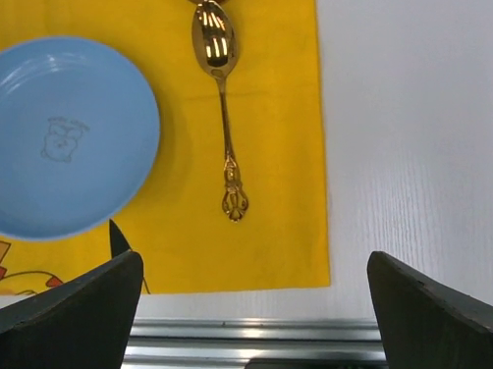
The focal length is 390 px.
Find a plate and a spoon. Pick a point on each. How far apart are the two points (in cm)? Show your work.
Plate: pixel (63, 150), depth ≈ 39.3 cm
Spoon: pixel (211, 30), depth ≈ 34.6 cm
Gap in the image plane ≈ 18.9 cm
Depth gap = 39.3 - 34.6 = 4.7 cm
Distance = √(gap in the image plane² + depth gap²) = √(18.9² + 4.7²) = 19.5 cm
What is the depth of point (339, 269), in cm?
35.9
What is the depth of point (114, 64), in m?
0.368
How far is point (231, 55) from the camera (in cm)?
35.7
